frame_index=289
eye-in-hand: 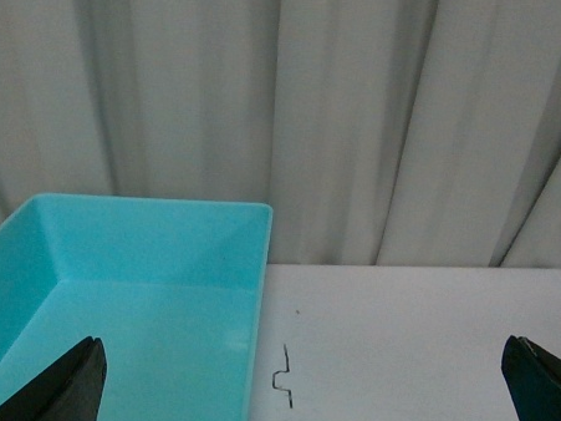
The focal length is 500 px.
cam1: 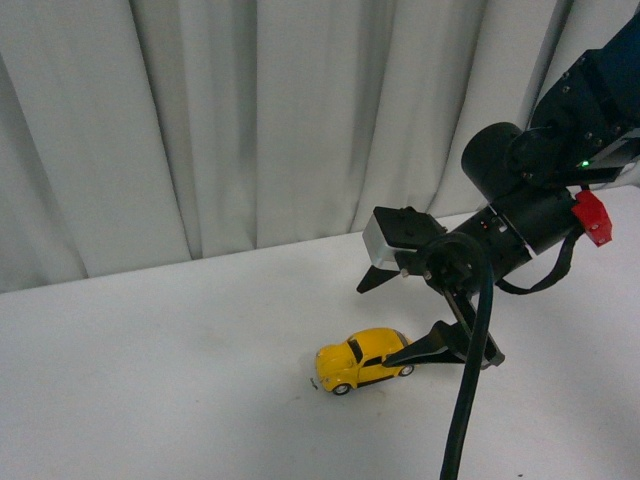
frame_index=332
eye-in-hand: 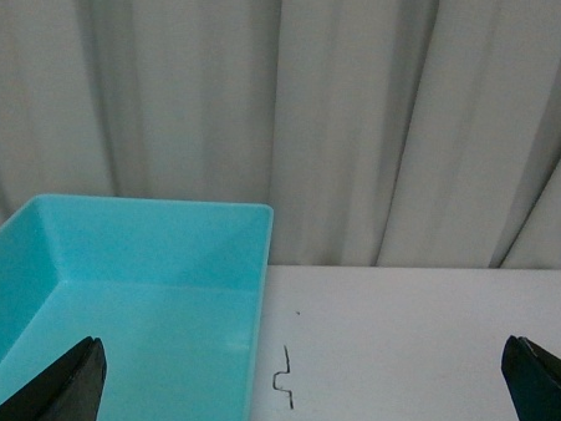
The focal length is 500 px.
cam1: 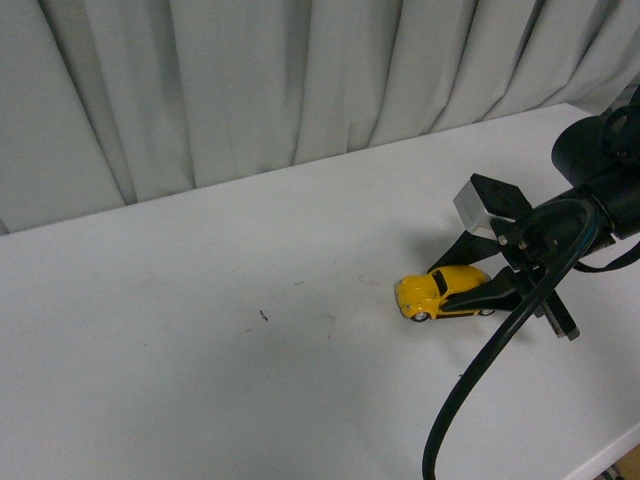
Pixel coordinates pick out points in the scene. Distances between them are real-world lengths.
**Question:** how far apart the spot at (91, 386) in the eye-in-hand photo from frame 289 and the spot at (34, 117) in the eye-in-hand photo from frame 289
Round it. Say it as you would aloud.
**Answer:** forty-three centimetres

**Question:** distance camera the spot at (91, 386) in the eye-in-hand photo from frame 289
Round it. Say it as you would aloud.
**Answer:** nine centimetres

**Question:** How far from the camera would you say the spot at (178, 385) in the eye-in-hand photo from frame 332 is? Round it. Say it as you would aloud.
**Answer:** forty-one centimetres

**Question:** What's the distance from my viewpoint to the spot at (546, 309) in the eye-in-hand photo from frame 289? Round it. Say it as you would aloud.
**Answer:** fifty-three centimetres

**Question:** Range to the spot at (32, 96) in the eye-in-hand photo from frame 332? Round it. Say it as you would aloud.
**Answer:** forty-five centimetres

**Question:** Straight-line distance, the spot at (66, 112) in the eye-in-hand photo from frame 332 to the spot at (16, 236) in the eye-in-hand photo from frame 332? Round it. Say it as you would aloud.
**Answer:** twelve centimetres

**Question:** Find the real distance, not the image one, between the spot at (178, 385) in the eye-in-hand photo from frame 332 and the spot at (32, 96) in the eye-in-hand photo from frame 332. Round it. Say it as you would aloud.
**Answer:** twenty-nine centimetres

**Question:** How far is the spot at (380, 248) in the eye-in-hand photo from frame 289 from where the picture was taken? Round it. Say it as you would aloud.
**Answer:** fifty-six centimetres

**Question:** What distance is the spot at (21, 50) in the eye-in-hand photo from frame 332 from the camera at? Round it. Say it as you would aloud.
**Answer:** forty-three centimetres

